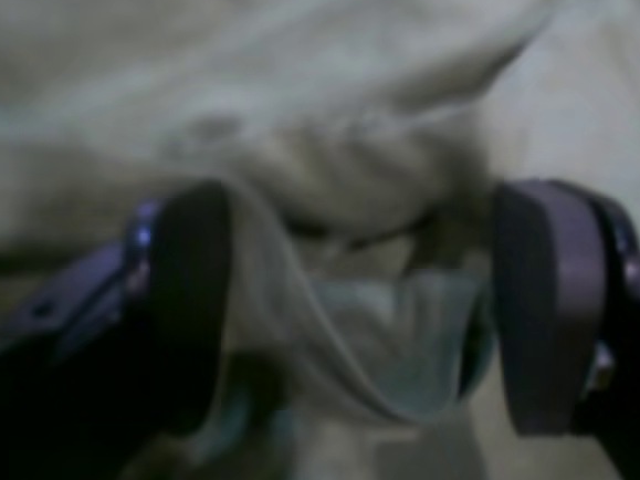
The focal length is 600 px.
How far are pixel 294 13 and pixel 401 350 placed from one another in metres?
0.084

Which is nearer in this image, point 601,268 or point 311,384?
point 601,268

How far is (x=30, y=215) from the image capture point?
121 mm

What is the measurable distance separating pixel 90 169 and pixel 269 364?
0.173 feet

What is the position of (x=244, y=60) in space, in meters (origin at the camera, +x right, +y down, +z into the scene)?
(-0.018, -0.043, 0.147)

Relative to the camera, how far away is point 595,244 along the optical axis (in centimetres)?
8.2

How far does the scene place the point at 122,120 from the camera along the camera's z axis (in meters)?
0.145

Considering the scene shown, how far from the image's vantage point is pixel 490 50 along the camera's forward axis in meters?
0.144

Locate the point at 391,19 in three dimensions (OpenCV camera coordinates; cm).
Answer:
(1.8, -5.3, 14.6)

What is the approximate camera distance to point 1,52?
0.466 ft

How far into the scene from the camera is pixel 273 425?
127 mm

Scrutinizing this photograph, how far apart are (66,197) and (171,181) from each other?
0.020 metres

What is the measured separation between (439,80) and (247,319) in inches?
2.84

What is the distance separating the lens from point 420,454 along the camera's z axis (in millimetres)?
128

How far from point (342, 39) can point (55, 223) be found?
0.251ft

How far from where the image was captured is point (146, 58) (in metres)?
0.146

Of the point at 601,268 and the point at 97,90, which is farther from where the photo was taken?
the point at 97,90

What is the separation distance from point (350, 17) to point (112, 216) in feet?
0.239

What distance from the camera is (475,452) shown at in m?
0.128

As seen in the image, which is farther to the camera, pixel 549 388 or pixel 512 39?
pixel 512 39

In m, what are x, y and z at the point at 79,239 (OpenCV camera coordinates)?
(-0.047, 0.000, 0.124)
